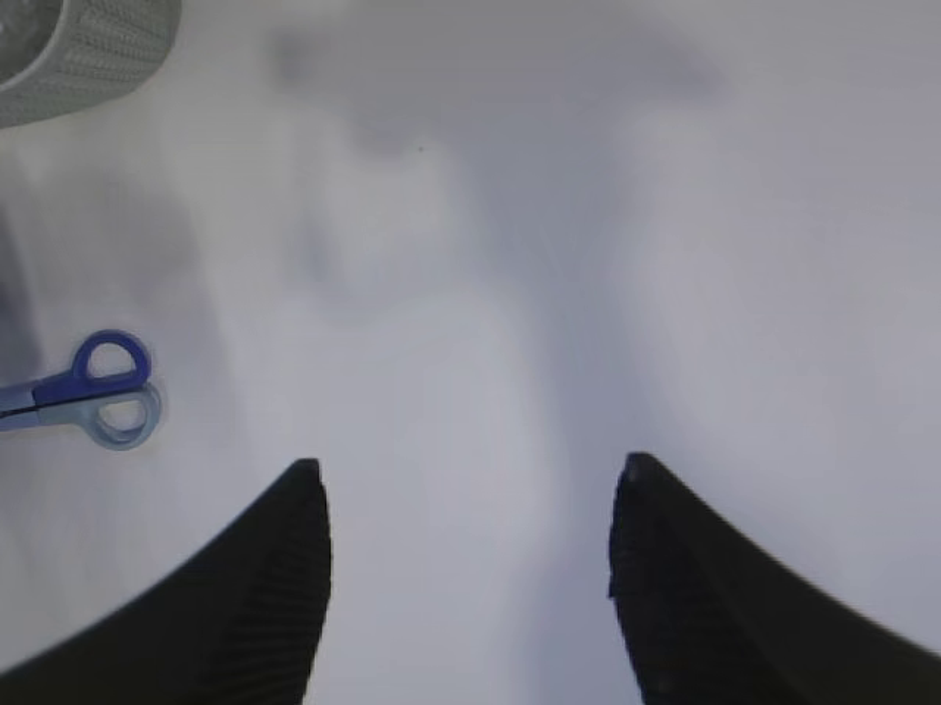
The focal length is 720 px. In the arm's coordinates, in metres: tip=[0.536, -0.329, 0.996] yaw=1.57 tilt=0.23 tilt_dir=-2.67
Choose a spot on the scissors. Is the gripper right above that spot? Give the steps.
Scissors: pixel (74, 397)
Where the gripper would land: (505, 284)
Gap right in the image ≈ -0.190 m
Gap up in the image ≈ -0.052 m
Image right, in the arm's axes = (cos(yaw), sin(yaw)) = (cos(1.57), sin(1.57)) = (0.001, 1.000)
Image up, in the arm's axes = (-sin(yaw), cos(yaw)) = (-1.000, 0.001)
Move = gap right × image right + gap up × image up = -0.190 × (0.001, 1.000) + (-0.052) × (-1.000, 0.001) = (0.052, -0.190) m
Target = tip + move = (0.536, -0.329) + (0.052, -0.190) = (0.588, -0.519) m
Length of the move = √(0.052² + (-0.190)²) = 0.197 m
Lined up (within 0.02 m)? 0.197 ≥ 0.02, so no
